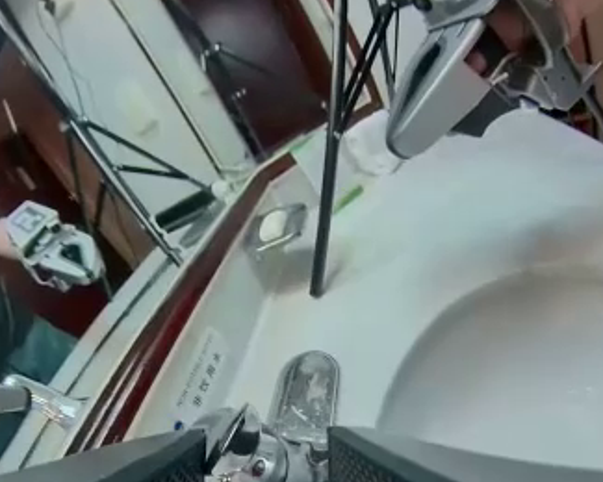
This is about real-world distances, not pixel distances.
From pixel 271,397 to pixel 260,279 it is eighteen centimetres.
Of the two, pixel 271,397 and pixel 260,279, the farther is pixel 260,279.
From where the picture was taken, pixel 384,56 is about forty-eight centimetres away.
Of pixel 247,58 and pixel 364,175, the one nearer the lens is pixel 364,175.
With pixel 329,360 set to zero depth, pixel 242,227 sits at twelve centimetres.
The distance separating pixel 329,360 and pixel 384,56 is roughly fifty-three centimetres.
